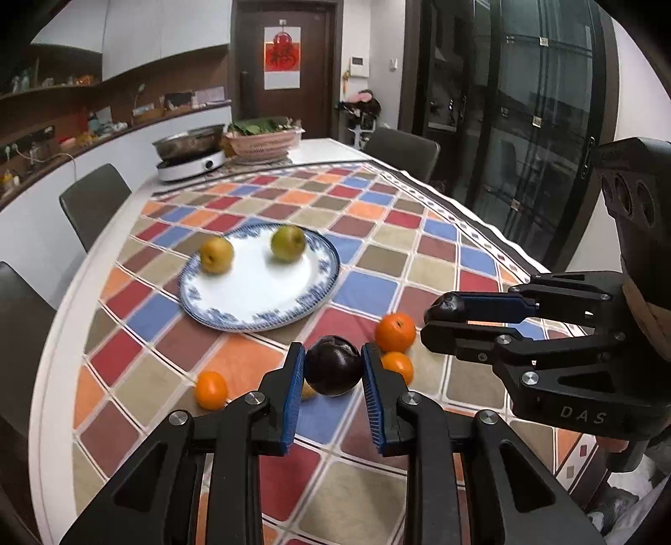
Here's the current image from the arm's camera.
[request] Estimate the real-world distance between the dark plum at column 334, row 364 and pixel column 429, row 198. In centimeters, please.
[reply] Around 57.9 centimeters
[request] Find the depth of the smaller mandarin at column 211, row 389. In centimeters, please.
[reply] Around 18.6 centimeters
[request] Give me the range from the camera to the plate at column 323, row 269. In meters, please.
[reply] Around 0.331 meters
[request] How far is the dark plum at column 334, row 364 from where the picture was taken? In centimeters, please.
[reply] Around 10.6 centimeters
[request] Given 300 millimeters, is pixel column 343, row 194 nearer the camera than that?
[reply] No
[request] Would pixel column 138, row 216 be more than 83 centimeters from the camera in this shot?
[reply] No
